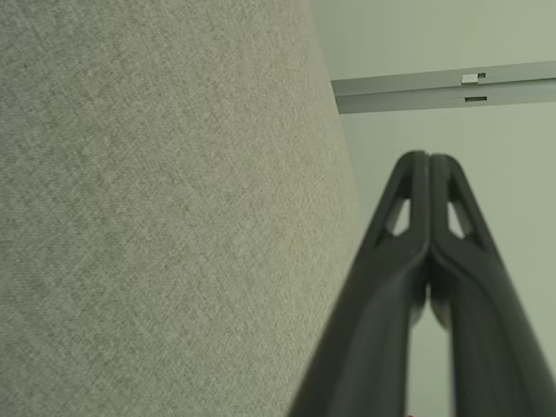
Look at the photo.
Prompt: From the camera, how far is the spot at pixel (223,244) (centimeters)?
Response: Approximately 26.1cm

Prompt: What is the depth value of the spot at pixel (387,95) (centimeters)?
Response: Approximately 75.7cm

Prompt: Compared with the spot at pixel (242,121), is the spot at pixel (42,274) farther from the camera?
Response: Nope

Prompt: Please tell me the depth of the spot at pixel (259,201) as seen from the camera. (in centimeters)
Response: Approximately 29.3cm

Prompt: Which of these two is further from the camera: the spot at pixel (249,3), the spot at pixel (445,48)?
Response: The spot at pixel (445,48)

